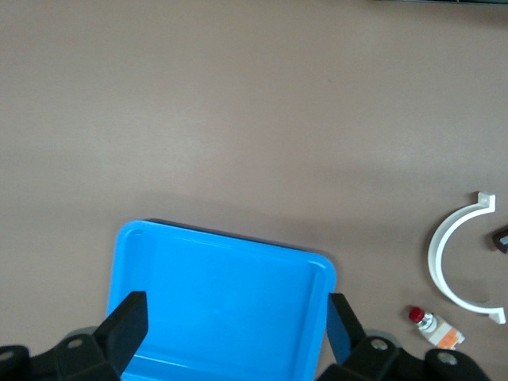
Query: What is the forward (approach-axis) distance from the jaw tips to the tray seen at (229, 294) (cm)?
Result: About 31.9 cm along the axis.
Query: Looking at the gripper, is the tray seen at (229, 294) off to its left or its right?
Result: Left, as far as I can tell.
